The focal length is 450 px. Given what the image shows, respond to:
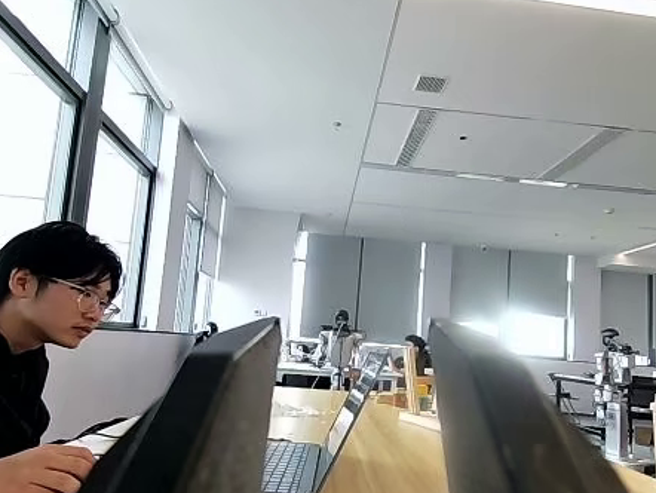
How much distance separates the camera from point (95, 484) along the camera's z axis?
5.5 centimetres

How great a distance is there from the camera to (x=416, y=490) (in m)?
0.59

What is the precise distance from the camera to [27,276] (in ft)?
2.65

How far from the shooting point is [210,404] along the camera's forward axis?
6.3 centimetres

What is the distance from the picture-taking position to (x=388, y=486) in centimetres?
60.8

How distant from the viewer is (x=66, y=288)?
32.26 inches

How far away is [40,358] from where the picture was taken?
2.820 ft

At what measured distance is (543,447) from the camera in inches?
2.23
